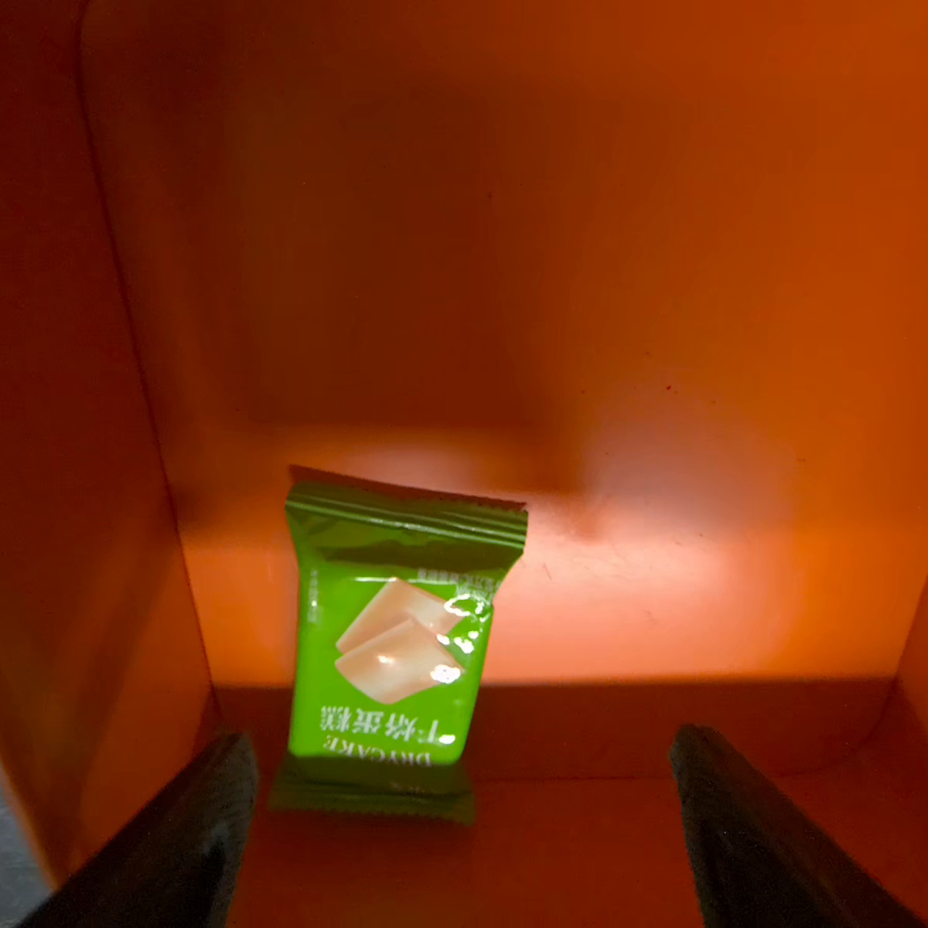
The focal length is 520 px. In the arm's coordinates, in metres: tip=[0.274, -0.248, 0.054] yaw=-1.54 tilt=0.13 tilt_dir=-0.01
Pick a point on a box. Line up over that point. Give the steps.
Box: pixel (733, 280)
Spot straight below the gripper: (466, 655)
Error right in the image ≈ 0.055 m
Error up in the image ≈ 0.076 m
Image right, in the arm's axes = (cos(yaw), sin(yaw)) = (cos(-1.54), sin(-1.54)) = (0.031, -1.000)
Image up, in the arm's axes = (-sin(yaw), cos(yaw)) = (1.000, 0.031)
Move = error right × image right + error up × image up = 0.055 × (0.031, -1.000) + 0.076 × (1.000, 0.031) = (0.078, -0.053) m
New position = tip + move = (0.274, -0.248) + (0.078, -0.053) = (0.352, -0.301) m
Distance to move = √(0.078² + (-0.053)²) = 0.094 m
Already lined up (within 0.02 m)? 0.094 ≥ 0.02, so no
